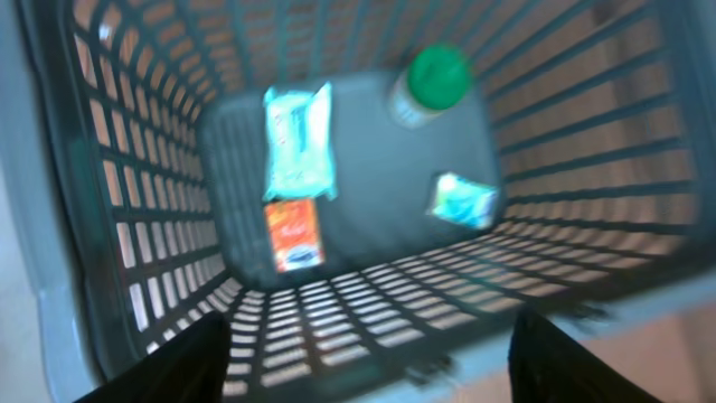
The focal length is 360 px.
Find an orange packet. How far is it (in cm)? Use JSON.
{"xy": [292, 218], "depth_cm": 39.6}
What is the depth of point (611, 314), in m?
0.208
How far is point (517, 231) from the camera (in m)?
0.425
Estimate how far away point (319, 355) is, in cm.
23.2
